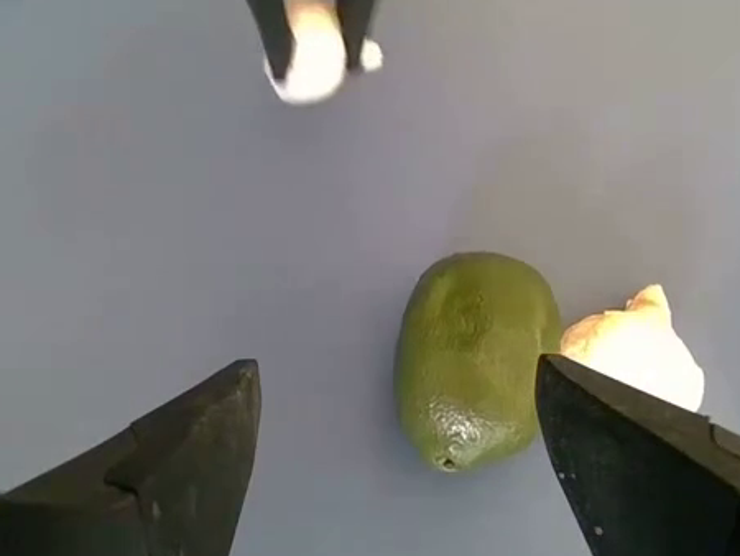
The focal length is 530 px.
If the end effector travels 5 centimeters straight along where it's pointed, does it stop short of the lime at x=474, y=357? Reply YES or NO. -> NO
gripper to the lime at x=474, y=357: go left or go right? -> right
